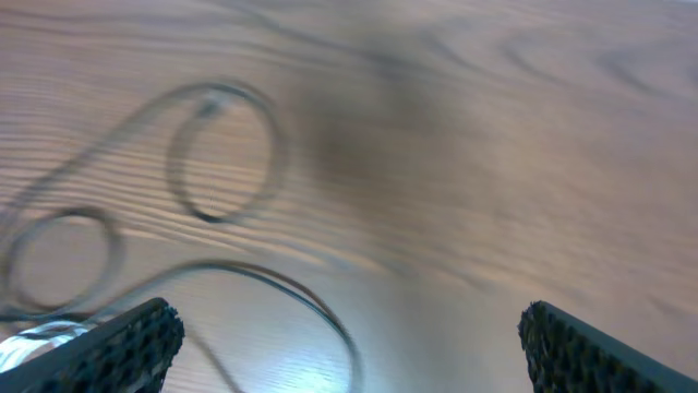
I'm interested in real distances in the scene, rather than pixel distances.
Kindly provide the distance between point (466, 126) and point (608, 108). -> ~14.9 cm
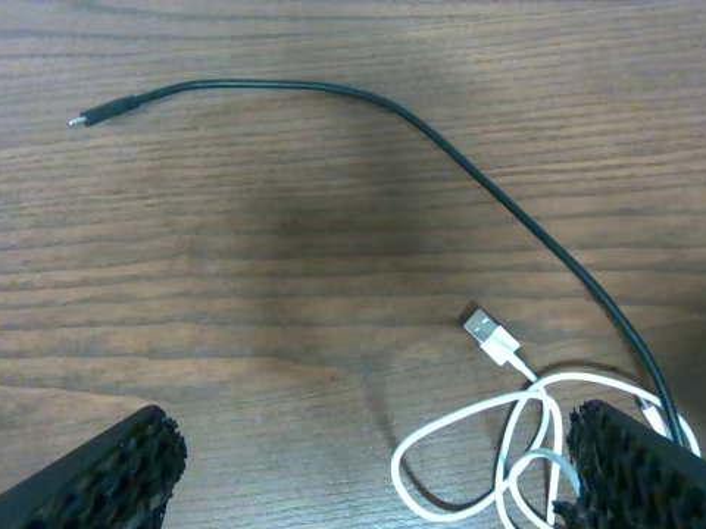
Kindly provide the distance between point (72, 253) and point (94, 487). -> ~19.9 cm
